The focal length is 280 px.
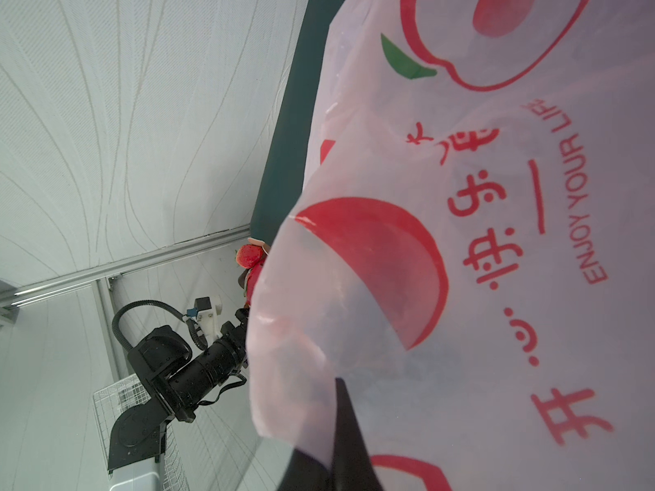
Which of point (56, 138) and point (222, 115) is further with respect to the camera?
point (222, 115)

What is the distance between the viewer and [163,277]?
77.0 cm

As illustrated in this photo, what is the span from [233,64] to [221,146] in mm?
170

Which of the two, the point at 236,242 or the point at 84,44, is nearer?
the point at 84,44

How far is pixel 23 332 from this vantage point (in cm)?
61.1

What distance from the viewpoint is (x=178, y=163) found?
1.741ft

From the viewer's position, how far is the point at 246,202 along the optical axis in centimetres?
78.3

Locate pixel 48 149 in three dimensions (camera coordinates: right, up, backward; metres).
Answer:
(-0.398, 0.129, -0.384)

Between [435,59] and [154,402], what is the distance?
0.487m

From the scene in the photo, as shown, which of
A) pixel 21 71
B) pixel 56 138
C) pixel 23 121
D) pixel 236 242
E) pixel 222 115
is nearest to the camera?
pixel 21 71

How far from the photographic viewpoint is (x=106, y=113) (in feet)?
1.243

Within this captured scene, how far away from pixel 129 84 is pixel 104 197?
0.801 feet

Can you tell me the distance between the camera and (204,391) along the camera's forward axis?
1.384ft

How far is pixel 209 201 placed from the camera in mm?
691

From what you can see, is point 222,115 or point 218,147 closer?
point 222,115

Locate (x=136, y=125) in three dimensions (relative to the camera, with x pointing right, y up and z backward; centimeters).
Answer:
(-29.6, 17.4, -41.7)

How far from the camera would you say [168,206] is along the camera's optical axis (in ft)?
2.040

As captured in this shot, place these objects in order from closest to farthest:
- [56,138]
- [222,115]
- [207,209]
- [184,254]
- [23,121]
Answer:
[23,121] < [56,138] < [222,115] < [207,209] < [184,254]

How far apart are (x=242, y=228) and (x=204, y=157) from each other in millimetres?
355

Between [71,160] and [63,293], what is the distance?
1.376 feet

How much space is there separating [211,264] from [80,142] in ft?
1.558

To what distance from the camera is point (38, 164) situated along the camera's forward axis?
0.395m

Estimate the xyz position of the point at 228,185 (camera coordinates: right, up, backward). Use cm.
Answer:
(-24.4, 13.9, -67.1)
